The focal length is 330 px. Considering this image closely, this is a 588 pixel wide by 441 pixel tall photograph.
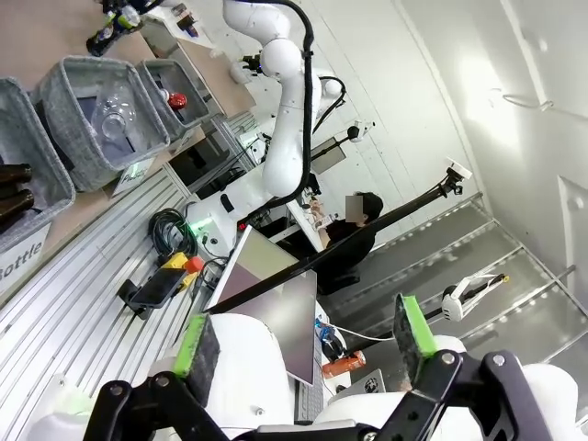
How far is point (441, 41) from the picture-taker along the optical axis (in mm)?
2441

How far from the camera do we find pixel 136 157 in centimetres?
52.8

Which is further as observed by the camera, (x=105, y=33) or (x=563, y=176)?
(x=563, y=176)

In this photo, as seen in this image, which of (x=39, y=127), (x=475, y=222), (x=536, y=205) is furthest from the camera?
(x=475, y=222)

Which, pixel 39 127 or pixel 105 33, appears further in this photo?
pixel 105 33

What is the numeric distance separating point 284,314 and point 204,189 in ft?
4.560

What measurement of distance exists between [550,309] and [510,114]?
1563 mm

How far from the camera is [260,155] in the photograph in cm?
207.4

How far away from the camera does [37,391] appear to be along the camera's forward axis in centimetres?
34.8

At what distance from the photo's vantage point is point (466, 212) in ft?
11.671

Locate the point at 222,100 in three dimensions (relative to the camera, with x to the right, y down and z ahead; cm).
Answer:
(-41.7, -74.2, 184.8)

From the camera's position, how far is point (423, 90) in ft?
10.110

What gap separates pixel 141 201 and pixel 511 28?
7.028 ft

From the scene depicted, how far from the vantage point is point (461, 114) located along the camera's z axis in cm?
293.9

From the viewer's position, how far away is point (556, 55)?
119.8 centimetres

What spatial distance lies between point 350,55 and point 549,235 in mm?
2497

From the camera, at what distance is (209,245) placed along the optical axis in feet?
3.269

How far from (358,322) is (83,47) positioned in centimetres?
315.6

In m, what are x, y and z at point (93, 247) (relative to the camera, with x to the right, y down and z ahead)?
(-0.423, 0.046, 0.617)

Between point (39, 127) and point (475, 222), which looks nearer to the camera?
point (39, 127)

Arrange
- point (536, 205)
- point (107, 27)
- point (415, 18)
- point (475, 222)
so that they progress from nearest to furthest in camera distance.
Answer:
point (107, 27) < point (536, 205) < point (415, 18) < point (475, 222)

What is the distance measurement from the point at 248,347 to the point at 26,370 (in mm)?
398

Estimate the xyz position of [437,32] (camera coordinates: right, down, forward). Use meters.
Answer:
(1.274, -1.702, 2.391)
